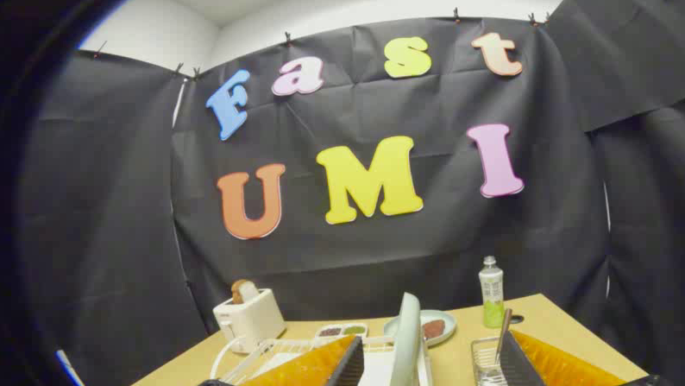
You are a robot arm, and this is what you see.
Q: which one is more distant the spot at (259, 170) or the spot at (459, 196)
(1) the spot at (459, 196)
(2) the spot at (259, 170)
A: (2)
Q: what depth is the spot at (256, 244) at
(1) 27.1 inches
(2) 39.9 inches
A: (2)
Q: I'm trying to tell which is farther from the camera, the spot at (461, 323) or the spot at (392, 235).
(1) the spot at (392, 235)
(2) the spot at (461, 323)
A: (1)
Q: Estimate depth: the spot at (216, 263).
(1) 41.0 inches
(2) 18.8 inches
(3) 194.5 inches
(4) 89.3 inches
A: (1)
Q: The spot at (369, 245): less than 80 inches from camera?
(1) Yes
(2) No
A: (1)
